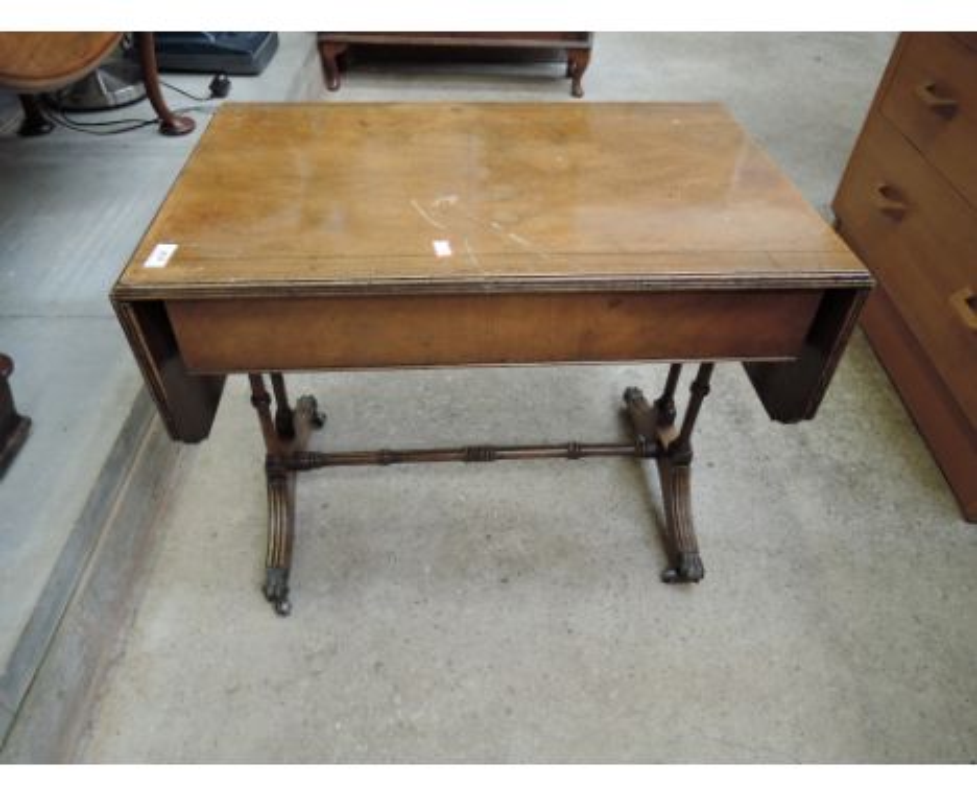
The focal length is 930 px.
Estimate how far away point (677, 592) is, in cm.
148.5
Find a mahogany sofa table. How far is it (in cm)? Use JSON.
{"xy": [483, 272], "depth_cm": 105.2}
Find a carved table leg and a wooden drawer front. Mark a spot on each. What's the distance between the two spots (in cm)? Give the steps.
Carved table leg: pixel (280, 477), depth ≈ 151.4 cm
Wooden drawer front: pixel (487, 329), depth ≈ 110.7 cm
Offset across the image ≈ 39.6 cm
Depth offset = 151.4 − 110.7 = 40.7 cm
Total distance = √(offset across the image² + depth offset²) = √(39.6² + 40.7²) = 56.8 cm
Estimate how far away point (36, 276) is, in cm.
181.3
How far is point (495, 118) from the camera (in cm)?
136.1
